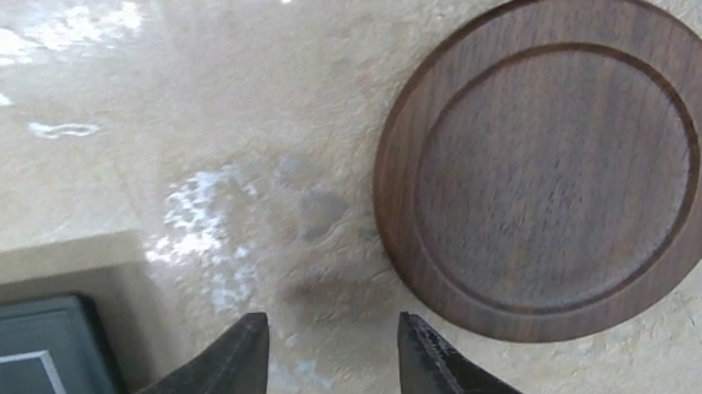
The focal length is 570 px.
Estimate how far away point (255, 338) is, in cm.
12.7
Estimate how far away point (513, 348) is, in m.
0.167
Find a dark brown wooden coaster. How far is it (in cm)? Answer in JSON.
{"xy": [556, 165], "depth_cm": 14.0}
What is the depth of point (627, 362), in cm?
16.8
